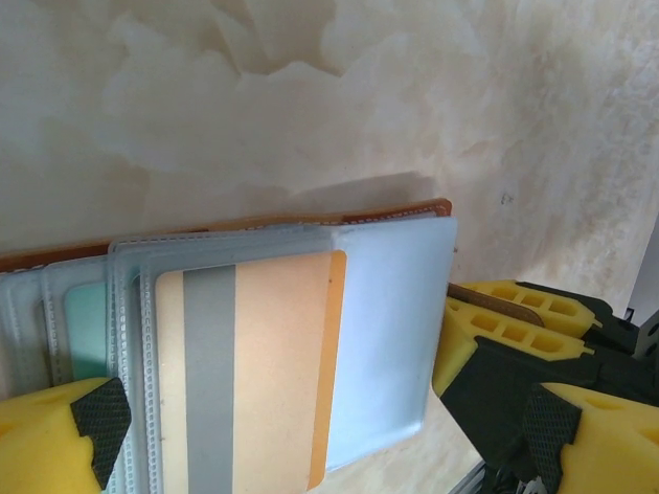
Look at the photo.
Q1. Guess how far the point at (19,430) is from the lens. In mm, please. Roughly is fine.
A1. 66

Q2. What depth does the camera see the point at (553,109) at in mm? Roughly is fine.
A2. 231

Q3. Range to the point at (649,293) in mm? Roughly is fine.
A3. 569

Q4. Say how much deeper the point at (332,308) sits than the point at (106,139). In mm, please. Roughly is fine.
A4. 31

